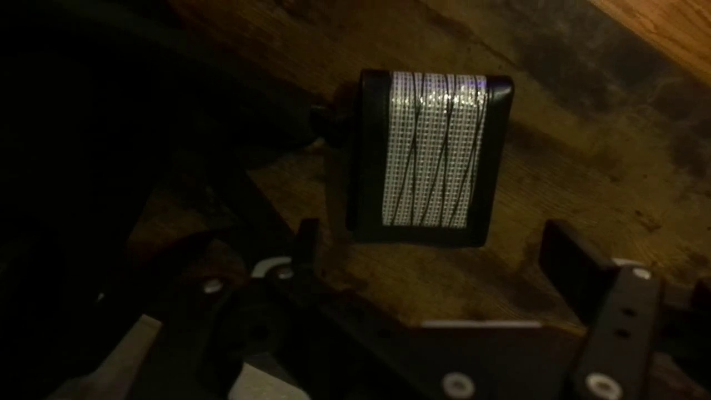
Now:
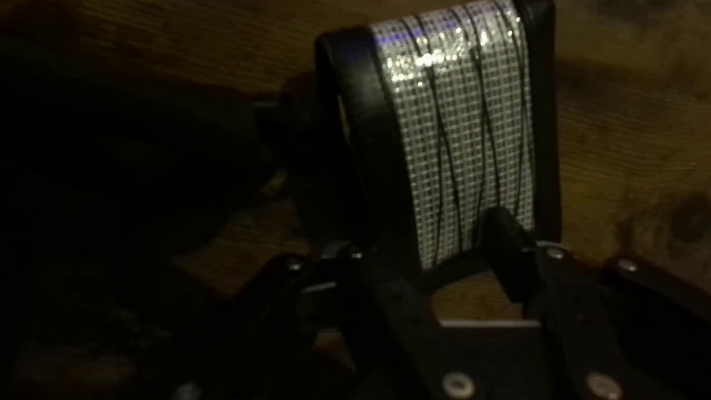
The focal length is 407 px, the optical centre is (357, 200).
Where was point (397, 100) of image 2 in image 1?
[392, 120]
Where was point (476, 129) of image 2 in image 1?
[437, 151]
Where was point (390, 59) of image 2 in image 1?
[396, 95]
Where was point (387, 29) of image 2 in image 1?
[402, 77]
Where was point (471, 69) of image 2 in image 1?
[444, 115]
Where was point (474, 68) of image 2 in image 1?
[446, 115]
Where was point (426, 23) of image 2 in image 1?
[426, 80]
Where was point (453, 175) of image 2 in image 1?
[414, 173]
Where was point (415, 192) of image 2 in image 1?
[388, 175]
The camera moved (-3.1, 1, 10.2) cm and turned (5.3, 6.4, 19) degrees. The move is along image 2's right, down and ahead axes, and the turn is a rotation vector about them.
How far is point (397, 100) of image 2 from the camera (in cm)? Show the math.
Match in image 1: (392, 120)
Lens distortion: small
Corrected for the turn = (392, 120) rotated by (-5.3, -6.4, -19) degrees = (326, 158)
Disparity in x = 326 - 397 = -71 px
Pixels from centre = 326 - 357 = -31 px
Depth = (focal length × move right - pixels from centre × move ahead) / disparity = (407 × (-3.1) - (-31) × 10.2) / (-71) = (-1261.7 - (-316.2)) / (-71) = -945.5 / (-71) = 13.3 cm
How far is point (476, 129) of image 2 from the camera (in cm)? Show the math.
Match in image 1: (437, 151)
Lens distortion: small
Corrected for the turn = (437, 151) rotated by (-5.3, -6.4, -19) degrees = (377, 173)
Disparity in x = 377 - 476 = -99 px
Pixels from centre = 377 - 357 = 20 px
Depth = (focal length × move right - pixels from centre × move ahead) / disparity = (407 × (-3.1) - 20 × 10.2) / (-99) = (-1261.7 - 204) / (-99) = -1465.7 / (-99) = 14.8 cm
